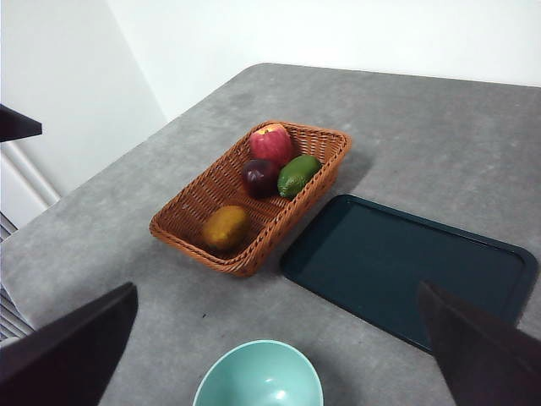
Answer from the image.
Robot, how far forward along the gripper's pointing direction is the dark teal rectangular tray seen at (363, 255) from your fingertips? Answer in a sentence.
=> Projected onto the approach axis, the distance from the fingertips to the dark teal rectangular tray seen at (363, 255) comes to 32.4 centimetres.
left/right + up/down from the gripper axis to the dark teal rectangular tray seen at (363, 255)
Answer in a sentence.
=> In the tool frame, pointing the fingers straight at the dark teal rectangular tray seen at (363, 255) calls for a shift of 11.0 centimetres to the right and 16.8 centimetres down.
